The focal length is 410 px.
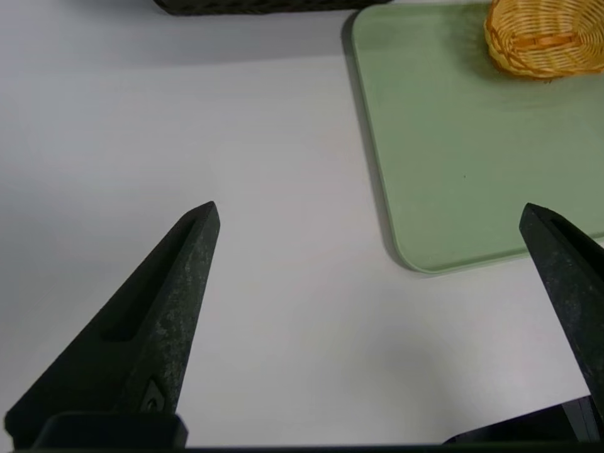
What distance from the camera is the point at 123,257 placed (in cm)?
34.1

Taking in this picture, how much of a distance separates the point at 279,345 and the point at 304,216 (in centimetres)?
11.2

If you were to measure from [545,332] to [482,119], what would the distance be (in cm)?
21.7

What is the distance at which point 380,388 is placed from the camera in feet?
1.115

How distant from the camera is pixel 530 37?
398mm

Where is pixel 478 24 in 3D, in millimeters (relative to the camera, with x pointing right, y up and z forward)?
(188, 215, 414)

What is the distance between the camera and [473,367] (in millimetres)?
350

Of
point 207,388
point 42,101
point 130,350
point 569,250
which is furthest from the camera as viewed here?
point 42,101

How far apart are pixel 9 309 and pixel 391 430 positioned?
1.038ft

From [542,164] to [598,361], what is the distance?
14.40 inches

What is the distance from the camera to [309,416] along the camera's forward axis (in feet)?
1.085

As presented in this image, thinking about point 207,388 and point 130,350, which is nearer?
point 130,350

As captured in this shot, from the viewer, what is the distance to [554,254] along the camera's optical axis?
10.3cm

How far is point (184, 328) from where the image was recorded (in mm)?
100

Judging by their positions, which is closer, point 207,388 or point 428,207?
point 207,388

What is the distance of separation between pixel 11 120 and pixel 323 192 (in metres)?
0.263

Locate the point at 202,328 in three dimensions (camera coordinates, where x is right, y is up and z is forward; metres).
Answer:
(-0.079, -0.083, 0.336)

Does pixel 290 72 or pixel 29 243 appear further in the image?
pixel 290 72

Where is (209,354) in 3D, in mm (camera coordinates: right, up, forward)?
(-73, -103, 333)

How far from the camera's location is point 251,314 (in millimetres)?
342

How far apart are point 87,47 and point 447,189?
347mm

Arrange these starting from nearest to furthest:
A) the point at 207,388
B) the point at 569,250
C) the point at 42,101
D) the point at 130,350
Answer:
the point at 130,350, the point at 569,250, the point at 207,388, the point at 42,101

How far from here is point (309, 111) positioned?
379mm
